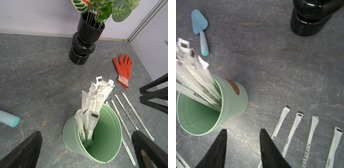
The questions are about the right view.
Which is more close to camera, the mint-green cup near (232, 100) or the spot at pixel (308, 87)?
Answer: The mint-green cup near (232, 100).
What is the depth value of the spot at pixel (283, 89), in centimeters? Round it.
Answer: Approx. 29 centimeters.
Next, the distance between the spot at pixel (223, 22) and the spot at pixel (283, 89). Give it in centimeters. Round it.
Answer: Approx. 32 centimeters.
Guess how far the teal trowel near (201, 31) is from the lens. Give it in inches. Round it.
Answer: Approx. 13 inches.
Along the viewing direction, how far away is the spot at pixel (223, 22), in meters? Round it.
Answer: Approx. 0.34 meters.
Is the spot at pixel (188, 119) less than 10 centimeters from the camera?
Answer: Nope.
